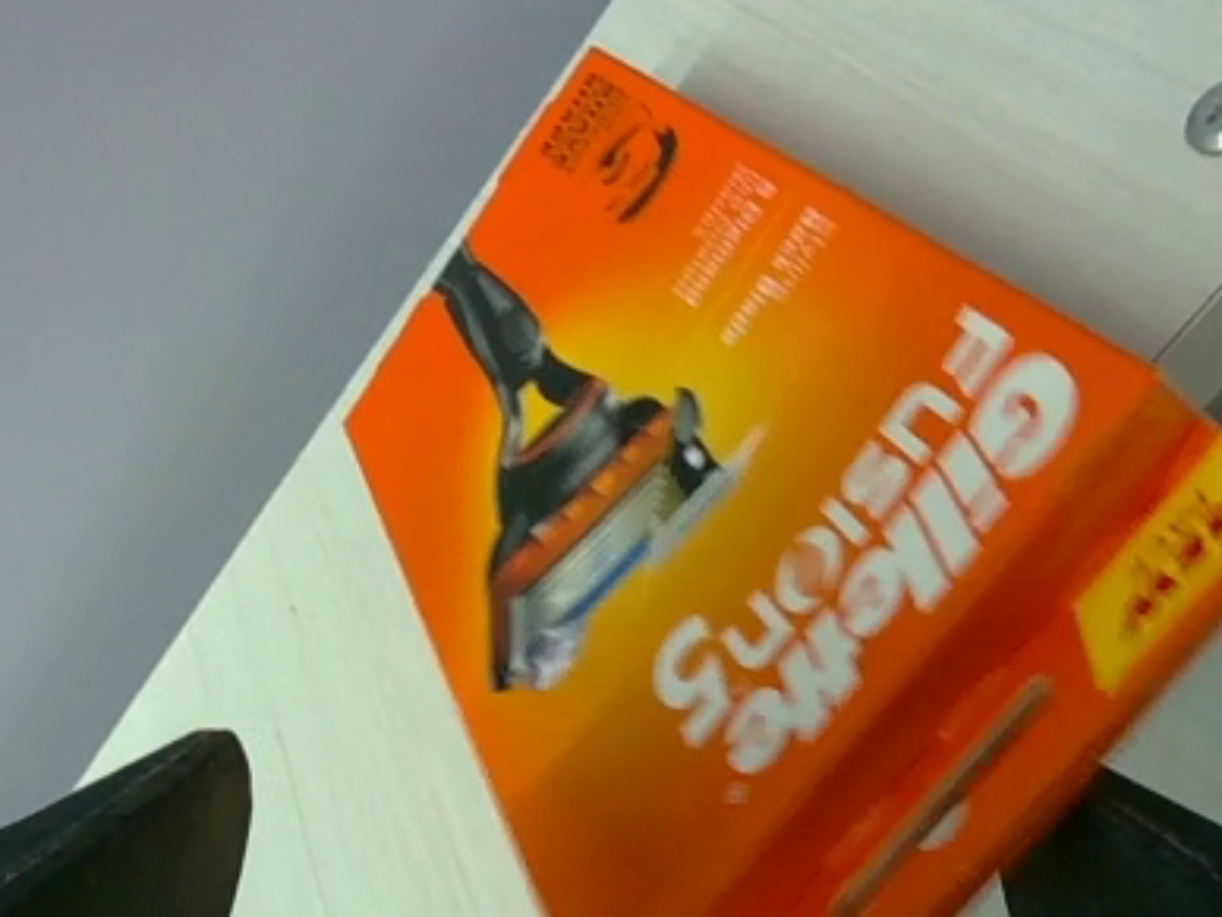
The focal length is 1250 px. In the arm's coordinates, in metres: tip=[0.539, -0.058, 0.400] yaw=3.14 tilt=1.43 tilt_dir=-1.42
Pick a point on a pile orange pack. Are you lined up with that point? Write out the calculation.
Pile orange pack: pixel (804, 549)
Going straight down, the gripper lands at: (696, 775)
Gap right in the image ≈ 0.019 m
Gap up in the image ≈ 0.026 m
Image right, in the arm's axes = (cos(yaw), sin(yaw)) = (cos(3.14), sin(3.14)) = (-1.000, 0.002)
Image up, in the arm's axes = (-sin(yaw), cos(yaw)) = (-0.002, -1.000)
Move = gap right · image right + gap up · image up = 0.019 · (-1.000, 0.002) + 0.026 · (-0.002, -1.000) = (-0.019, -0.026) m
Goal = tip + move = (0.539, -0.058) + (-0.019, -0.026) = (0.520, -0.084) m
Length of the move = √((-0.019)² + (-0.026)²) = 0.032 m
Lined up (within 0.02 m)? 0.032 ≥ 0.02, so no
